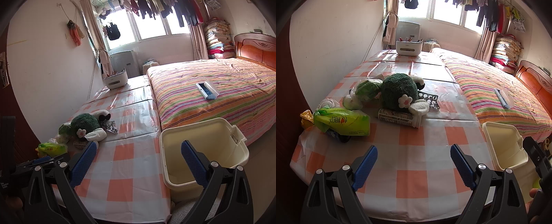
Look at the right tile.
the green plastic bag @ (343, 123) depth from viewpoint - 17cm.
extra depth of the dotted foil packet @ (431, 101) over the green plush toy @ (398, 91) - 10cm.
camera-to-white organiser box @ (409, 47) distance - 67cm.
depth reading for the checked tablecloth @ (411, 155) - 21cm.
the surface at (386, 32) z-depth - 120cm.
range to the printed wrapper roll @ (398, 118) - 24cm.
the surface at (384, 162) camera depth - 19cm.
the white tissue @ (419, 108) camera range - 23cm.
